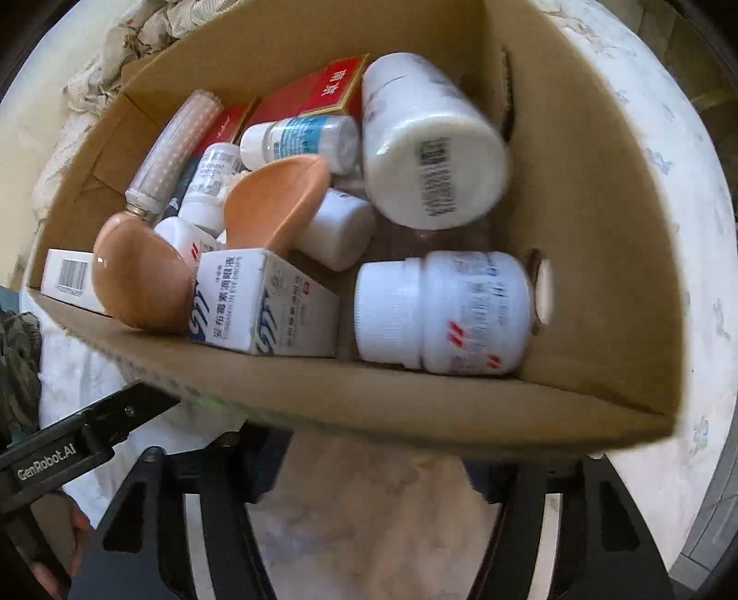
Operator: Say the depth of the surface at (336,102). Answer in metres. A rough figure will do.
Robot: 0.11 metres.
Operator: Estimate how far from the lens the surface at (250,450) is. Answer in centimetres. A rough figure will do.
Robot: 7 centimetres.
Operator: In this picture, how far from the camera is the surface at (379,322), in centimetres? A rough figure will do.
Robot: 8 centimetres.
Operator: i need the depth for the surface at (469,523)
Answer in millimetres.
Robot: 89 millimetres.
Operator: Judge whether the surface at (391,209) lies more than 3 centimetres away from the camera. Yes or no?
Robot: Yes.
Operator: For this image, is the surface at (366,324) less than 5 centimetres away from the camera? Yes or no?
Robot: No.
